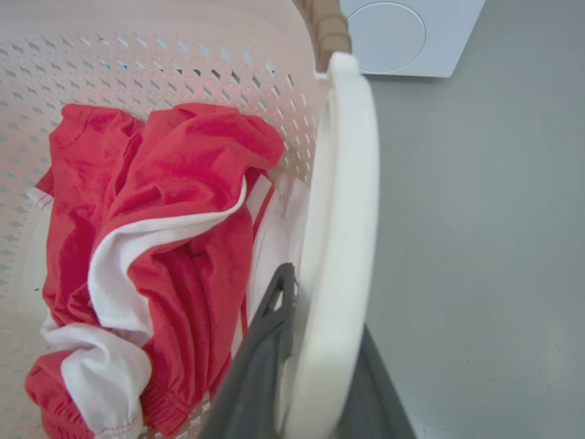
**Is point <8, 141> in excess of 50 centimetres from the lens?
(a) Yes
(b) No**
(b) No

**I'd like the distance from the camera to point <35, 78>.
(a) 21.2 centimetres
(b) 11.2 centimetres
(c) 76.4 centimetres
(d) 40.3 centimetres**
(a) 21.2 centimetres

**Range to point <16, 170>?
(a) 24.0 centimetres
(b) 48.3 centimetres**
(a) 24.0 centimetres

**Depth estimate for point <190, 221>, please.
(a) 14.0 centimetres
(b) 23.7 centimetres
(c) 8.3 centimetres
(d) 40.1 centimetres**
(a) 14.0 centimetres

